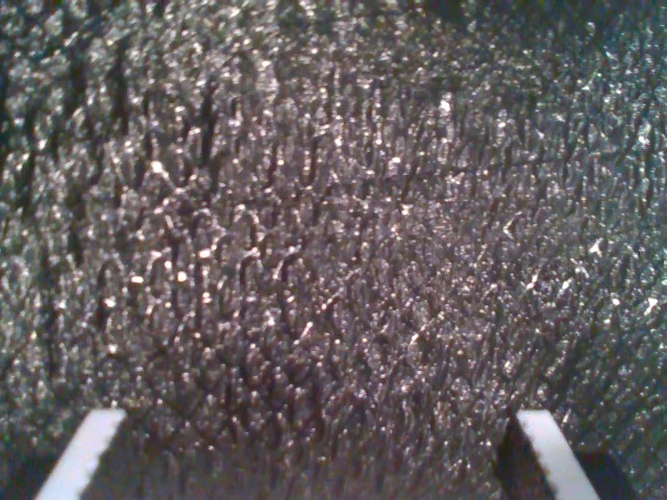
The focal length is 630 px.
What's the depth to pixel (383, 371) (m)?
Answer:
0.195 m
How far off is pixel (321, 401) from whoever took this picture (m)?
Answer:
0.191 m
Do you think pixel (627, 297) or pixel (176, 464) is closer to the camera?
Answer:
pixel (176, 464)
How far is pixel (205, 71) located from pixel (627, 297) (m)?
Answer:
0.154 m
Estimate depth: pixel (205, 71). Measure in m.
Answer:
0.189 m
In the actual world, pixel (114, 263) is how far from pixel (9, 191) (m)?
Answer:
0.033 m
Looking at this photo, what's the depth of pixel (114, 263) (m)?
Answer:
0.178 m
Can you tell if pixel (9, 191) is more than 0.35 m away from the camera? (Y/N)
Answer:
N
